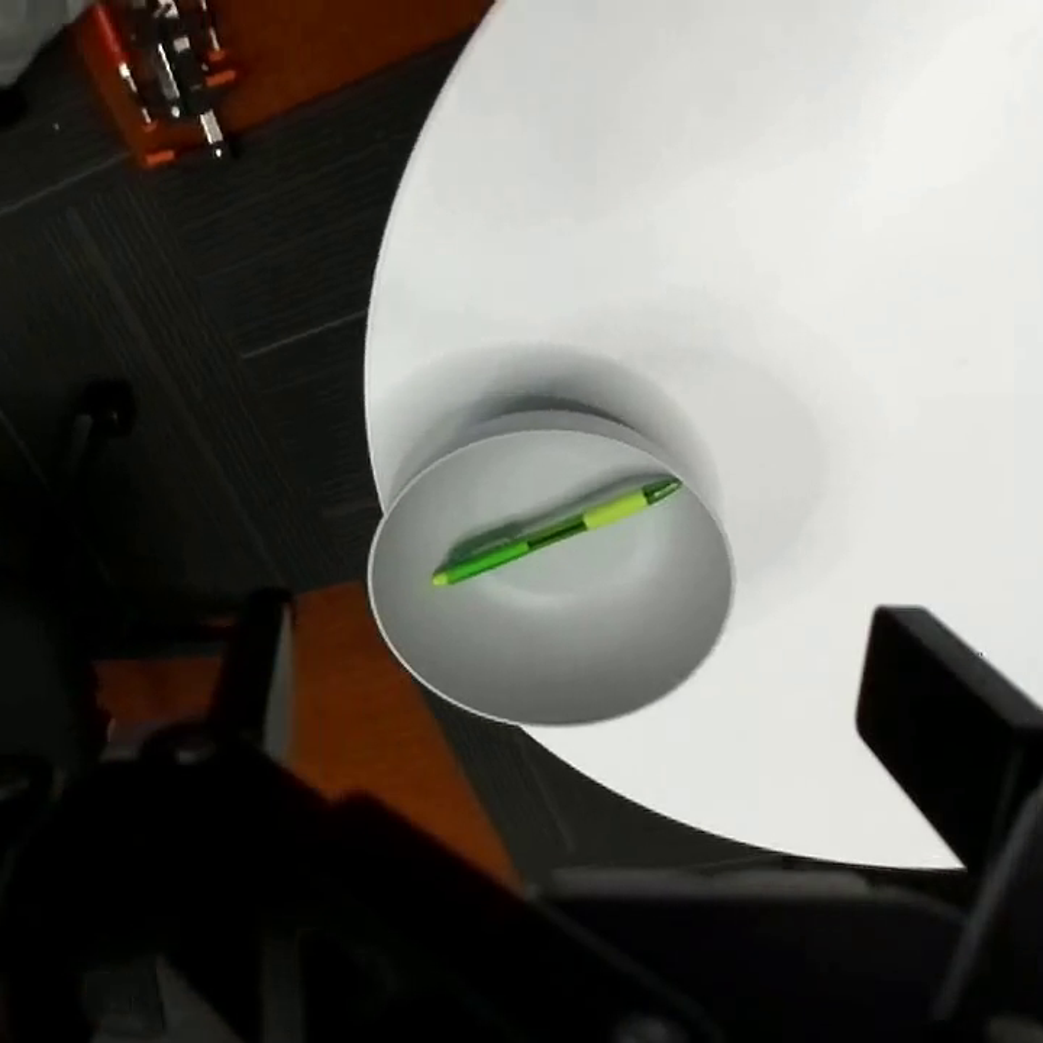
Operator: More than 10 inches wide: is that true of the bowl?
Robot: No
Operator: What distance is the pen from the camera at? I need it in inches.
Robot: 20.8
Operator: How far away does the bowl sit from the point where this was shot? I need it in inches.
Robot: 21.4
